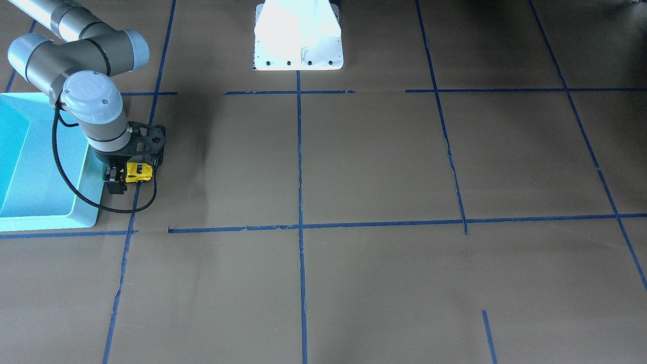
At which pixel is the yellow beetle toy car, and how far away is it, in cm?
(136, 172), 84.0 cm
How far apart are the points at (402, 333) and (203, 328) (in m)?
0.421
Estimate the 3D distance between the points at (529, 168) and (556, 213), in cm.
12.9
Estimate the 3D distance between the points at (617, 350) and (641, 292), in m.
0.156
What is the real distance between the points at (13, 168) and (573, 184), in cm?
141.1
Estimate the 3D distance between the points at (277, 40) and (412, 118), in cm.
46.6
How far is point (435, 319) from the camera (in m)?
0.760
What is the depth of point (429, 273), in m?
0.804
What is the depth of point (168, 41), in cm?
105.3
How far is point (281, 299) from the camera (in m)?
0.766
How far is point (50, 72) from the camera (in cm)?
55.9
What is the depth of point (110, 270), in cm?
77.8
